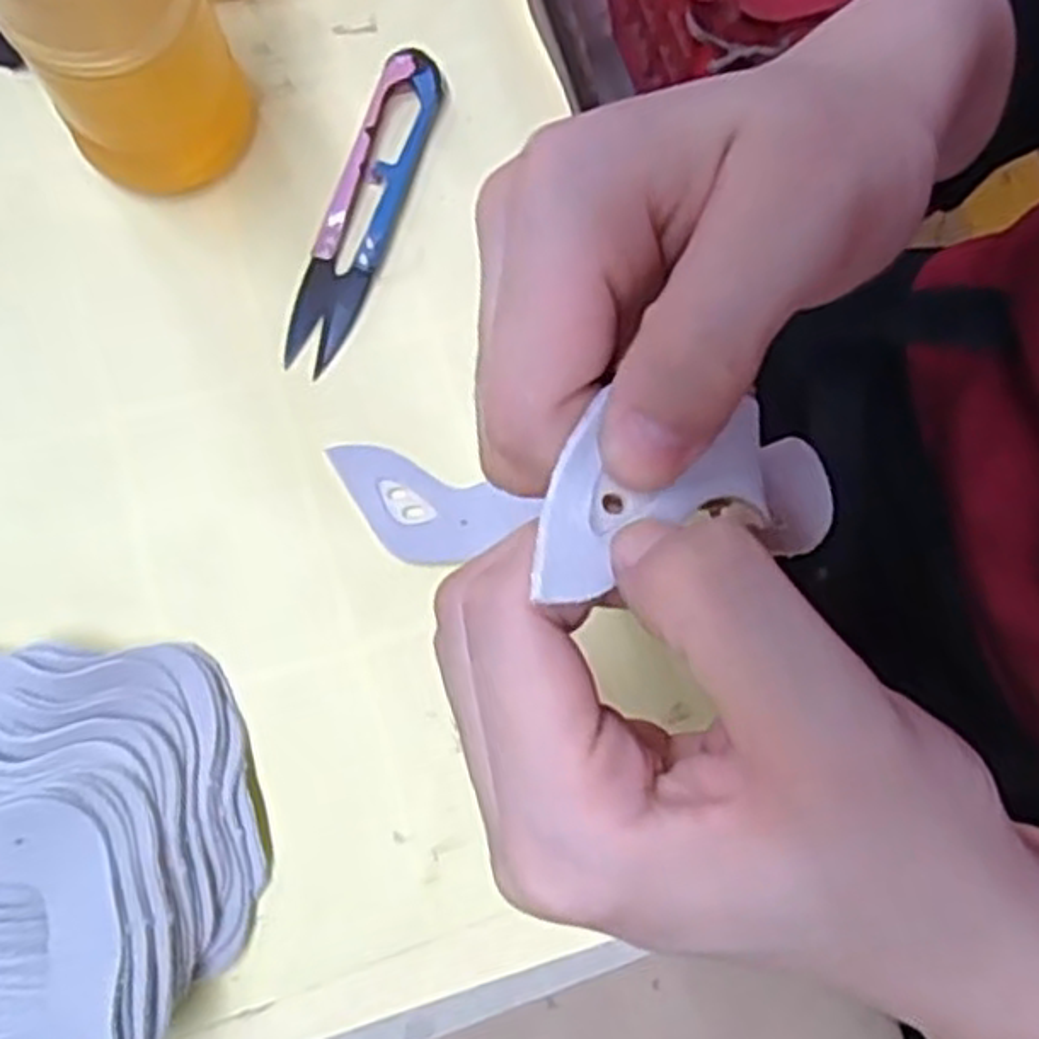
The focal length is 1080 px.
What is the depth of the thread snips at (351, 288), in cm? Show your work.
Opposite edges: (414, 49), (286, 368)
Physical size ≈ 10.2 cm
Size in pixels = √((414 − 286)² + (368 − 49)²) = 344 px
Depth = focal length × physical size ÷ size in pixels = 1080 × 10.2 ÷ 344 = 32.0 cm
